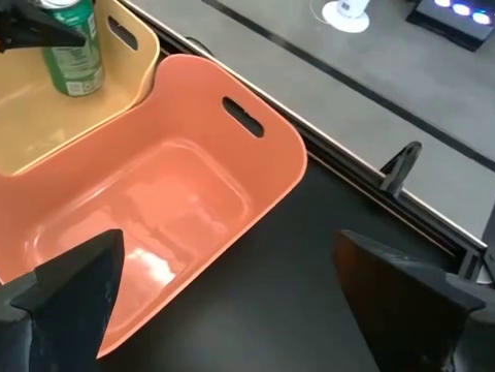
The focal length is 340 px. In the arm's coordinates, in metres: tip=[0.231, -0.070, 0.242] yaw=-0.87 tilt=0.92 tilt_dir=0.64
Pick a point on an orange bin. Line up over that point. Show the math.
Orange bin: pixel (275, 155)
Going straight down, the gripper lands at: (188, 343)
Gap right in the picture ~ 0.077 m
Gap up in the picture ~ 0.158 m
Picture right, in the arm's axes = (cos(yaw), sin(yaw)) = (cos(-0.87), sin(-0.87)) = (0.645, -0.764)
Picture up, in the arm's axes = (-sin(yaw), cos(yaw)) = (0.764, 0.645)
Move = gap right * picture right + gap up * picture up = 0.077 * (0.645, -0.764) + 0.158 * (0.764, 0.645) = (0.170, 0.043) m
Goal = tip + move = (0.231, -0.070) + (0.170, 0.043) = (0.401, -0.027) m
Length of the move = sqrt(0.170**2 + 0.043**2) = 0.175 m
Lined up to begin with (within 0.02 m)? 0.175 >= 0.02, so no
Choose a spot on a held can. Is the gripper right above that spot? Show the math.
Held can: pixel (77, 70)
Going straight down, the gripper lands at: (188, 343)
Gap right in the picture ~ -0.136 m
Gap up in the picture ~ 0.269 m
Picture right, in the arm's axes = (cos(yaw), sin(yaw)) = (cos(-0.87), sin(-0.87)) = (0.645, -0.764)
Picture up, in the arm's axes = (-sin(yaw), cos(yaw)) = (0.764, 0.645)
Move = gap right * picture right + gap up * picture up = -0.136 * (0.645, -0.764) + 0.269 * (0.764, 0.645) = (0.118, 0.277) m
Goal = tip + move = (0.231, -0.070) + (0.118, 0.277) = (0.349, 0.207) m
Length of the move = sqrt(0.118**2 + 0.277**2) = 0.301 m
Lined up (within 0.02 m)? 0.301 >= 0.02, so no
